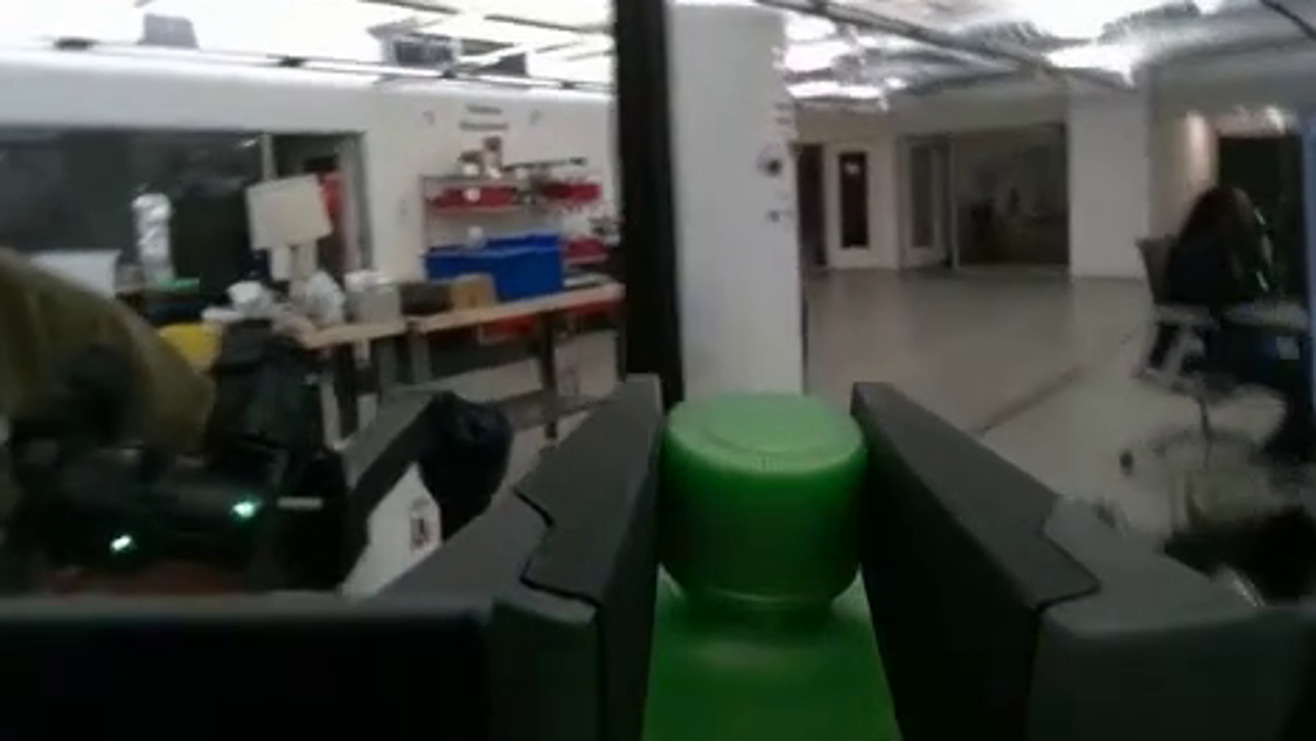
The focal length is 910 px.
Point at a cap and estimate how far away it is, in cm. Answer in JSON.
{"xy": [761, 470], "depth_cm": 8.9}
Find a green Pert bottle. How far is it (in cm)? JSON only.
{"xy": [767, 694], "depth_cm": 9.2}
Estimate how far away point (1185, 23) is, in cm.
544.8
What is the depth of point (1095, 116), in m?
5.647
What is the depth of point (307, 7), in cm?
495.3
